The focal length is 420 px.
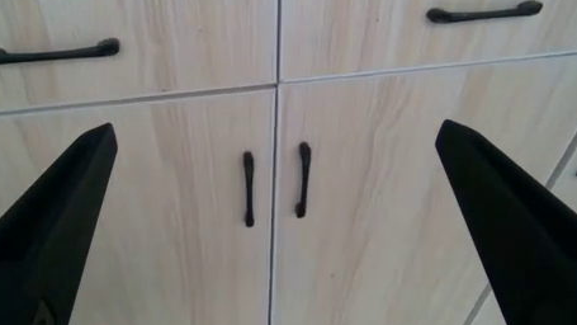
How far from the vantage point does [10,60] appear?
0.368m

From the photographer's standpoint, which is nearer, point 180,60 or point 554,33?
point 180,60

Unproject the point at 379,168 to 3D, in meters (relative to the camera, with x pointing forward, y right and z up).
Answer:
(0.621, 0.130, -0.008)

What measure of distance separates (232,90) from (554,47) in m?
0.407

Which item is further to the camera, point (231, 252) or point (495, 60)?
point (231, 252)

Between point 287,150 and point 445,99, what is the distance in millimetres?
217

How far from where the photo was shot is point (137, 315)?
0.730 m

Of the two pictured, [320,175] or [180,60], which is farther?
[320,175]

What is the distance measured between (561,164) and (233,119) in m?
0.559

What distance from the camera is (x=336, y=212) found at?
0.664 m

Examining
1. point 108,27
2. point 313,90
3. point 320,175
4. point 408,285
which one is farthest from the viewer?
point 408,285

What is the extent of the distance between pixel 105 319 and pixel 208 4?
590 mm

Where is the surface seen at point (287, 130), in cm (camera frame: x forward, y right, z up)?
(52.7, -0.3, 4.1)

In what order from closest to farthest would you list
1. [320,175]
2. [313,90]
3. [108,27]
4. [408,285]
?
[108,27] → [313,90] → [320,175] → [408,285]

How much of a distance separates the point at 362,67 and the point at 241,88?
0.467ft

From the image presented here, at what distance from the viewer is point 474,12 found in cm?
46.4

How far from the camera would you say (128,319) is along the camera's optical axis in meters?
0.733

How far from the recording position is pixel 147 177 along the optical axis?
20.53 inches

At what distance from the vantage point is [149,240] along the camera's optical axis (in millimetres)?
603

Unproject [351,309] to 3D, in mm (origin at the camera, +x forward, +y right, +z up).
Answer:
(893, 129, -305)

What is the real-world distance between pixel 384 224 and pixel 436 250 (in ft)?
0.519

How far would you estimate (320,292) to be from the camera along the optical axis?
0.817 metres

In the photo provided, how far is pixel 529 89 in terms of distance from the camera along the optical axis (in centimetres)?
59.2
